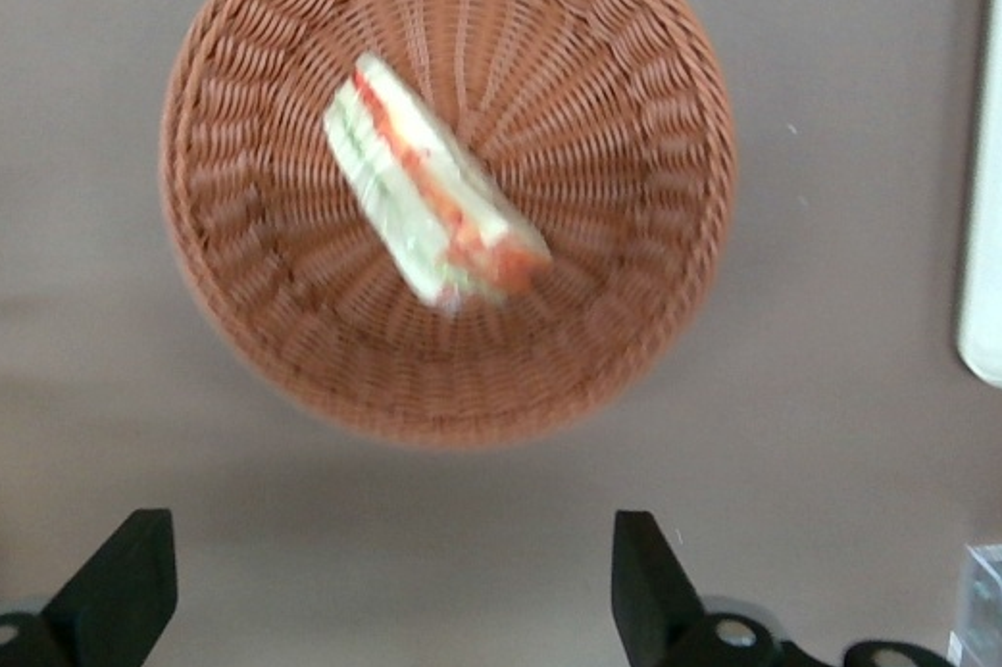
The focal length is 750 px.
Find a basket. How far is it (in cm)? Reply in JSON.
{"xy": [604, 100], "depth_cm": 40.6}
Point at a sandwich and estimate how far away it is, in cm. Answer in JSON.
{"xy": [433, 206], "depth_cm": 32.4}
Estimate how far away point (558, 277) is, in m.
0.437
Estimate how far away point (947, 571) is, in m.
0.506
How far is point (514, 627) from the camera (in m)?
0.530
